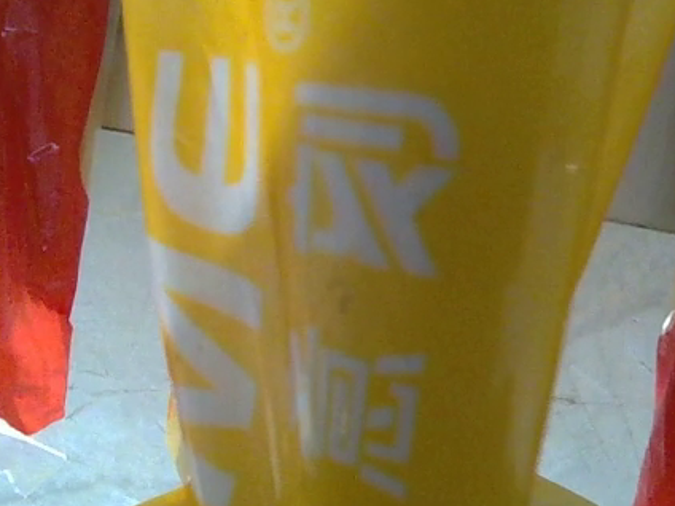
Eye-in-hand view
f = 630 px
| nearer to lens (the spot at 50,320 / the yellow spaghetti pack at pixel 378,269) | The yellow spaghetti pack at pixel 378,269 |
| sensor-to-spot at 613,438 distance | 18.5 centimeters |
| nearer the camera, the spot at 664,148 or the spot at 53,311 | The spot at 53,311 |
| the spot at 643,276 depth | 17.4 centimeters |
| estimated 3D distance, the spot at 53,311 to the yellow spaghetti pack at pixel 378,269 | 9.0 centimeters |
| depth to the spot at 642,417 | 18.2 centimeters |
| the spot at 110,150 camera depth | 20.4 centimeters |
